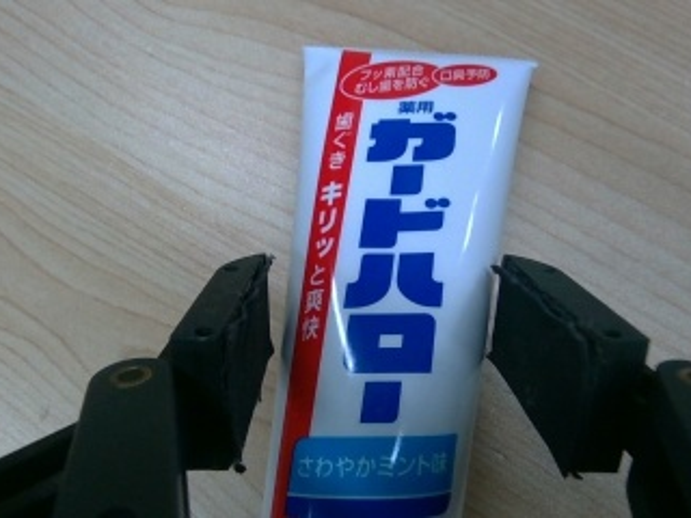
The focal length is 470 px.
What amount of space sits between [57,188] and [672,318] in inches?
6.75

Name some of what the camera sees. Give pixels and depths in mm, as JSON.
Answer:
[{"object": "toothpaste tube", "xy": [394, 268], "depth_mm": 104}, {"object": "wooden table", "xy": [46, 162], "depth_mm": 136}]

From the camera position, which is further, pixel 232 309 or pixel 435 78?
pixel 435 78

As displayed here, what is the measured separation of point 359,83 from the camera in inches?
4.18

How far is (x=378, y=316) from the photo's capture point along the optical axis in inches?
3.99

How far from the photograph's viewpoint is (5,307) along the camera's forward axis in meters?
0.13

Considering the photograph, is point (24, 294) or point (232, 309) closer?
point (232, 309)

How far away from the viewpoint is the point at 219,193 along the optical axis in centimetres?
13.2

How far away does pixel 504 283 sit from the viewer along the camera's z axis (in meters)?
0.09

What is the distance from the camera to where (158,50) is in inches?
5.48

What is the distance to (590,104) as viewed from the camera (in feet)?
0.42

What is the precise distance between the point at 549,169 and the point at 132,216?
11.6 cm

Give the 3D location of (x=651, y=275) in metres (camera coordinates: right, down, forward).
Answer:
(0.079, 0.004, 0.121)

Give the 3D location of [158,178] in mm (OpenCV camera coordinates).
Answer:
(-53, -23, 133)

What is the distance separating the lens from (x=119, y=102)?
5.42 inches

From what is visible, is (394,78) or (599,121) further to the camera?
(599,121)

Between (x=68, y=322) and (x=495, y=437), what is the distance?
11.8 centimetres

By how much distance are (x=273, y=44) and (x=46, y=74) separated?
7.0 centimetres
